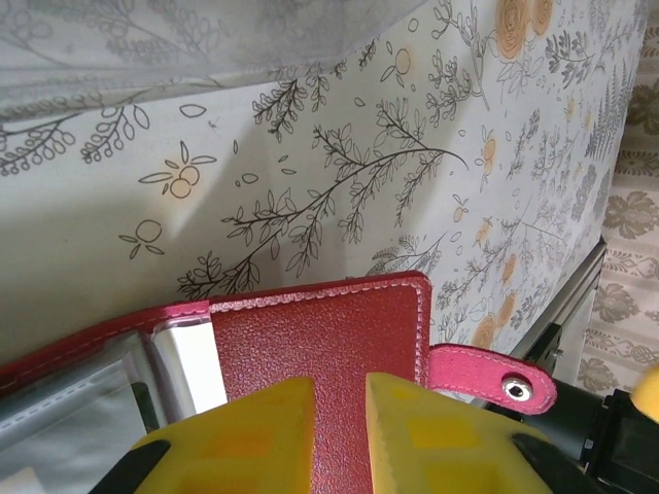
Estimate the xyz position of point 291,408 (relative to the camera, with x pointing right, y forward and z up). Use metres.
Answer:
(-0.008, 0.074, -0.030)

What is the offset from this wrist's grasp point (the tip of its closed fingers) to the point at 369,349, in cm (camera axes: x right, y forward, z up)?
(0.8, 1.6, 0.7)

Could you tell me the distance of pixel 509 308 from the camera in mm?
314

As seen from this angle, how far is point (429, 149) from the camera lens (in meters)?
0.175

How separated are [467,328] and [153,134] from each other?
22.7 centimetres

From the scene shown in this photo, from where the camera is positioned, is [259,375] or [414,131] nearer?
[259,375]

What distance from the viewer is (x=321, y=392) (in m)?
0.111

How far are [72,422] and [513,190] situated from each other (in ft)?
0.842

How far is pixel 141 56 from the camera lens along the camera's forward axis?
0.084 meters

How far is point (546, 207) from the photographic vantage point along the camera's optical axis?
0.320m

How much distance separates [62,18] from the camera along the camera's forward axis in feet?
0.240

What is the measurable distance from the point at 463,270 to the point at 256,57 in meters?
0.173

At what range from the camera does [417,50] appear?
6.00 inches

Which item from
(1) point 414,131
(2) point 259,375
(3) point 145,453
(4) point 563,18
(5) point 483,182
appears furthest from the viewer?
(4) point 563,18

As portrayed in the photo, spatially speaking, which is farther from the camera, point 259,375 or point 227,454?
point 259,375

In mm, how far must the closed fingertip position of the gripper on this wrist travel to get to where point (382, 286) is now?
29

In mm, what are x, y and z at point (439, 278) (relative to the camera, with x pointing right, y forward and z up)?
(56, 213, -16)

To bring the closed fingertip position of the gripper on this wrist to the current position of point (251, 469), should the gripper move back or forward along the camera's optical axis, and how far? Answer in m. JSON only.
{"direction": "back", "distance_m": 0.036}

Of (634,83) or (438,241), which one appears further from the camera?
(634,83)

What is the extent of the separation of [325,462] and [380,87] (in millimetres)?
125

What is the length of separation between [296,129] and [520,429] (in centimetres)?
9.5

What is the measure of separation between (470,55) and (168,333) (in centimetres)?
17.1

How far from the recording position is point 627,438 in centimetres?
30.4

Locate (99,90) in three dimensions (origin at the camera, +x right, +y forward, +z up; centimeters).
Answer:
(-4.7, 8.0, 3.2)

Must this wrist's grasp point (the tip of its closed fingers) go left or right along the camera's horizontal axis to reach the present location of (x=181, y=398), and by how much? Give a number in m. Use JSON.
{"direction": "left", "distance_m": 0.041}

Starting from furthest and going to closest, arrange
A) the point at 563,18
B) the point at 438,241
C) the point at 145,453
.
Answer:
the point at 563,18
the point at 438,241
the point at 145,453

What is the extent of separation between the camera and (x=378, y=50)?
13.7 centimetres
